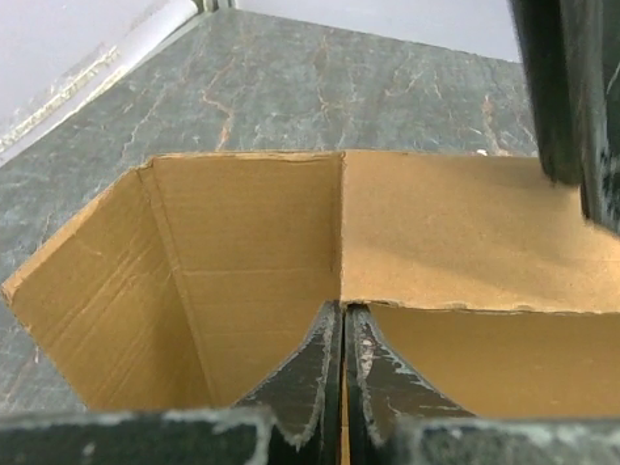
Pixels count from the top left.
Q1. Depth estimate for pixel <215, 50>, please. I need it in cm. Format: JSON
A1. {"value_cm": 60.6}

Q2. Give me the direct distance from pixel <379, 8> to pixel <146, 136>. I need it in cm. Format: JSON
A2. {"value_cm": 34.1}

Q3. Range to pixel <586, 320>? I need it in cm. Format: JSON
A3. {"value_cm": 12.7}

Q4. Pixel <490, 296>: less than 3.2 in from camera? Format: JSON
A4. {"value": false}

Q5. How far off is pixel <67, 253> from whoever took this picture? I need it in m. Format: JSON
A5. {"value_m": 0.159}

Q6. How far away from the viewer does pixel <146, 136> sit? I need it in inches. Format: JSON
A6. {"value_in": 19.2}

